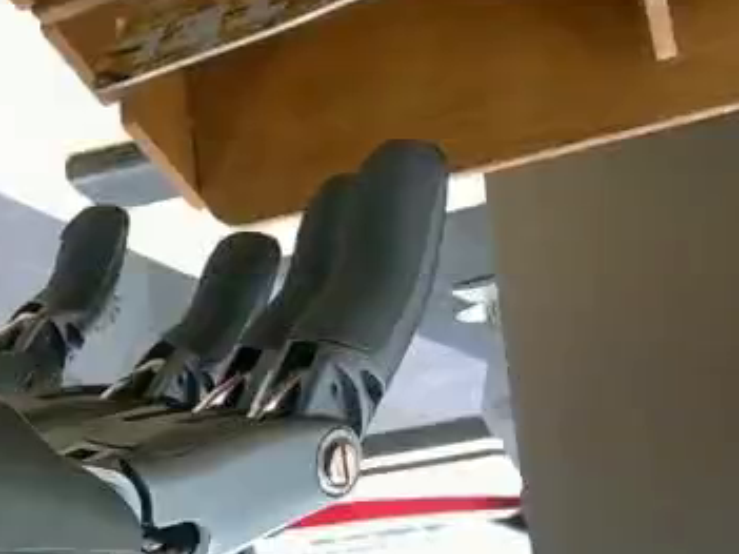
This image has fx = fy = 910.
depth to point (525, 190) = 328mm
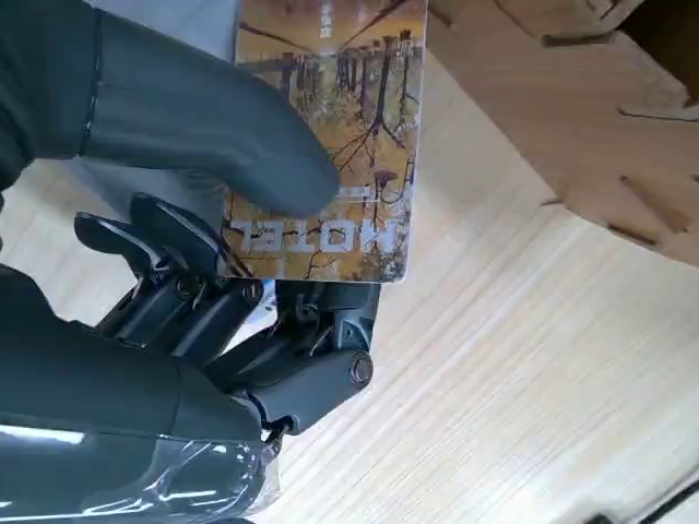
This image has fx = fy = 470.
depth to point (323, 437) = 241mm
